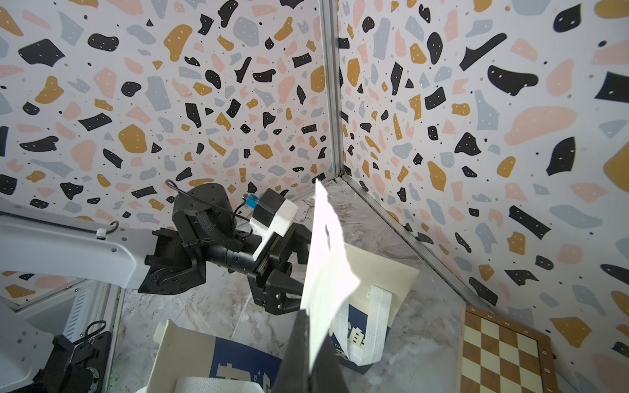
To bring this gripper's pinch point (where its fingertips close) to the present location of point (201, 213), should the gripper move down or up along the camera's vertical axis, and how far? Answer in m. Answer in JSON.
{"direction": "up", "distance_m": 0.030}

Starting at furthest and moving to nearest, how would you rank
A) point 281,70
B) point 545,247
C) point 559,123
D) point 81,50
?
point 281,70 > point 81,50 > point 545,247 > point 559,123

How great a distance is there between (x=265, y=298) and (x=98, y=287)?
615 mm

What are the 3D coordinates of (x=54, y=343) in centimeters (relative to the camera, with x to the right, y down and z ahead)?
(-42.6, 23.1, 36.6)

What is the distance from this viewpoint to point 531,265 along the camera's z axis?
35.7 centimetres

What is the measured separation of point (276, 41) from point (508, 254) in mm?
648

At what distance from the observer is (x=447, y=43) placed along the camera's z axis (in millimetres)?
347

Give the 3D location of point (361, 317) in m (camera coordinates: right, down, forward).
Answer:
(0.070, 0.156, 0.299)

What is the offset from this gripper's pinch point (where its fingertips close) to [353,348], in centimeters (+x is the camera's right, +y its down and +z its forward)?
(6.1, 15.2, 21.6)

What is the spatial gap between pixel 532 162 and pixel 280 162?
59.4cm

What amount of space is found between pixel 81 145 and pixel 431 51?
740 mm

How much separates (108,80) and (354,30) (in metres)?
0.544

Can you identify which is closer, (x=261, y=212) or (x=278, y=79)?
(x=261, y=212)

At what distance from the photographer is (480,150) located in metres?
0.363

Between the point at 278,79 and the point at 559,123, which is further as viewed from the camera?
the point at 278,79

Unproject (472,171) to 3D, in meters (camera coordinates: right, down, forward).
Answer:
(0.287, -0.039, 0.389)

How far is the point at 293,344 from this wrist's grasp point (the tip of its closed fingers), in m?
0.024

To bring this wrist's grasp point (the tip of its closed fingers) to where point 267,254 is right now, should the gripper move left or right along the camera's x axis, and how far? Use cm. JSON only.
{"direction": "left", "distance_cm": 5.7}

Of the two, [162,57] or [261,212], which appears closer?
[261,212]

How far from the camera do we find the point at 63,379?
384 mm

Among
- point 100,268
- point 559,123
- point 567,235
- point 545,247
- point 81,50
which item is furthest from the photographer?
point 81,50

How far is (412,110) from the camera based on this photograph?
453mm

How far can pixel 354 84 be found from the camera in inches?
23.12

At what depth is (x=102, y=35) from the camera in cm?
42.5

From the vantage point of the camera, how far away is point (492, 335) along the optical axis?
38.1cm

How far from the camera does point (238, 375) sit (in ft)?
0.907

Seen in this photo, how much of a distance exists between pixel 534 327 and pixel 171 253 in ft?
1.994
